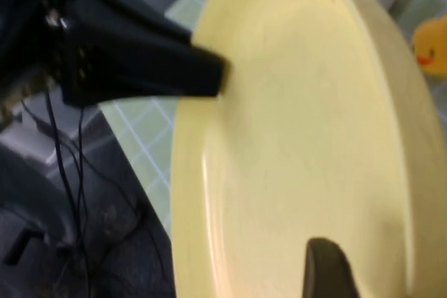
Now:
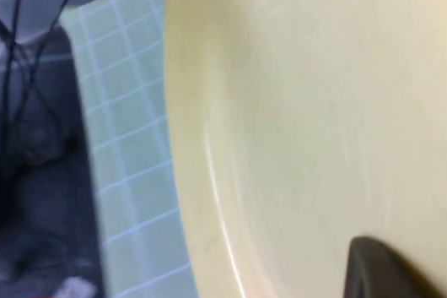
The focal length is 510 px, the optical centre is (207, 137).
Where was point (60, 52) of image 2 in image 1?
[106, 134]
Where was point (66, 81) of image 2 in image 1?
[120, 155]
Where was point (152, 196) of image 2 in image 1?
hidden
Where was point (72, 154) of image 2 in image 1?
[147, 218]
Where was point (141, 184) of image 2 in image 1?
hidden
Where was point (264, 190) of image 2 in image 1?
[257, 134]
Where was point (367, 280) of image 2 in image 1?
on the gripper
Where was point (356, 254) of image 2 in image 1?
on the gripper
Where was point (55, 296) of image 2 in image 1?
out of view
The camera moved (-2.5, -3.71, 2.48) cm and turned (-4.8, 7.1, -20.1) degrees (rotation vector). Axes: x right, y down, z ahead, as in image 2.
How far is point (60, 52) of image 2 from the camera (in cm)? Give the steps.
Match in image 1: (106, 134)
Lens distortion: small
Without the rotation = (106, 134) rotated by (4.8, -7.1, 20.1) degrees = (54, 44)
Shift in y = 44 − 52 = -8 px, too small to triangulate
Depth ≈ 162.8 cm
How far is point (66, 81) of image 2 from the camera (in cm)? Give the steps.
Match in image 1: (120, 155)
Lens distortion: small
Without the rotation = (120, 155) rotated by (4.8, -7.1, 20.1) degrees = (61, 70)
Shift in y = 70 − 81 = -11 px
Pixels from centre = 70 − 137 = -67 px
Depth = (focal length × move down − pixels from centre × move ahead) ÷ shift = (510 × (-3.71) − (-67) × 2.48) ÷ (-11) = (-1892.1 − (-166.16)) ÷ (-11) = -1725.94 ÷ (-11) = 156.9 cm
